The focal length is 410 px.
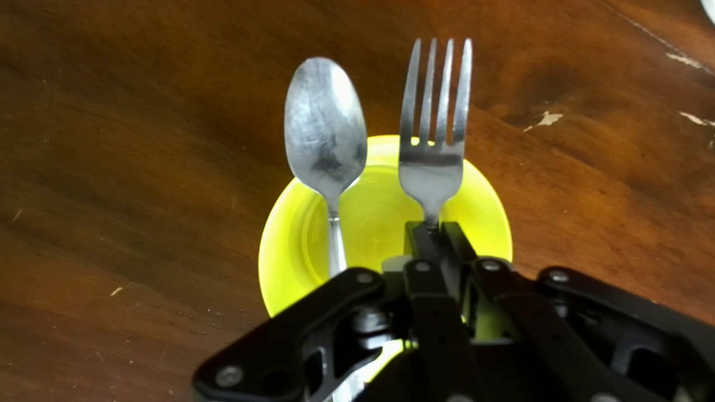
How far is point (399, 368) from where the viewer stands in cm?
8.8

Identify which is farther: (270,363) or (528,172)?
(528,172)

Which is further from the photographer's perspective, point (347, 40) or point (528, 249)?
point (528, 249)

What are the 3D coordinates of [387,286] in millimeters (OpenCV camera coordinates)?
(8, 25, 125)

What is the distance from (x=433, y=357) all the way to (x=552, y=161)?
0.663 feet

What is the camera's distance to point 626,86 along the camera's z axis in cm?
24.4

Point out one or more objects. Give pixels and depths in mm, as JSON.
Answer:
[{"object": "fork", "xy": [432, 173], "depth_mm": 176}, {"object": "yellow bowl", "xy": [371, 229], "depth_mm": 238}, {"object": "spoon", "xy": [325, 126], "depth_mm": 159}]

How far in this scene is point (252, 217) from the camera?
22.8cm

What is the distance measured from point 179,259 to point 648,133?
0.287m

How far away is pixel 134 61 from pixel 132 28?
0.016 metres

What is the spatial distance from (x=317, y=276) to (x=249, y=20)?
0.465 feet

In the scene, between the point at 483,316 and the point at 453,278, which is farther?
the point at 453,278

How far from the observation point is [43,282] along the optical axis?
21.9cm

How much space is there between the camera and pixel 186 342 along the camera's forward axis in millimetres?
236

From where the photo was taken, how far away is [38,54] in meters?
0.198

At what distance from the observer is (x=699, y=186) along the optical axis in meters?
0.264

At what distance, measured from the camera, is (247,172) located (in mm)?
223

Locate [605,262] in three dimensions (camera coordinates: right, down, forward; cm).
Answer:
(15.9, 3.8, 26.6)
